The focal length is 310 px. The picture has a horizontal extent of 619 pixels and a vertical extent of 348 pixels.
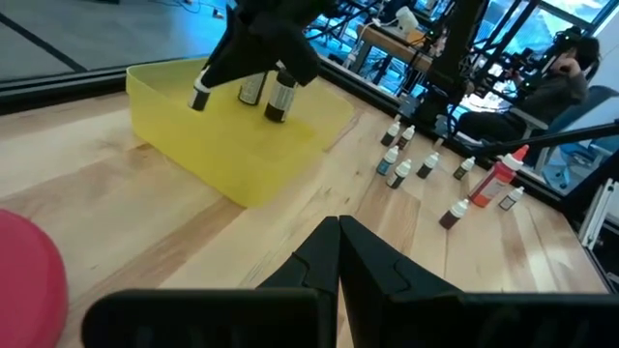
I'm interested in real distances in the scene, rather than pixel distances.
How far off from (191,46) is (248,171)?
304.9cm

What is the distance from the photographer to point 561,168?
126.55 inches

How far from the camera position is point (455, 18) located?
558 millimetres

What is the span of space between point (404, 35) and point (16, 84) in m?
2.01

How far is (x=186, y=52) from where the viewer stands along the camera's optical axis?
2738 mm

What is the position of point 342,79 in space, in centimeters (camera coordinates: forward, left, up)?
(75.0, -7.5, 23.3)

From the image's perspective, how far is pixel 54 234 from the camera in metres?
0.22

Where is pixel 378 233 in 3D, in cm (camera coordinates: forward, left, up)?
(36.8, -7.9, -6.6)

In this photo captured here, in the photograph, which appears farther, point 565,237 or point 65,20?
point 65,20

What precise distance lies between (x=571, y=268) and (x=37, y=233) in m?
0.67

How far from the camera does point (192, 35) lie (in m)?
3.12

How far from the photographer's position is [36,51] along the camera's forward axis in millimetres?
1878

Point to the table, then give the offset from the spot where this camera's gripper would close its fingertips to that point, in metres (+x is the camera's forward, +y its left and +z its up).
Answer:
[319,208], offset (0.253, 0.001, -0.017)

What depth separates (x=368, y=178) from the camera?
1.510 feet

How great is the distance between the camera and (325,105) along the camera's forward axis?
0.49 meters

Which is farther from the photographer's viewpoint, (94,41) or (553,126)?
(94,41)

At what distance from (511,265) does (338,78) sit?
525mm

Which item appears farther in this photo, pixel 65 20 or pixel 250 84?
pixel 65 20
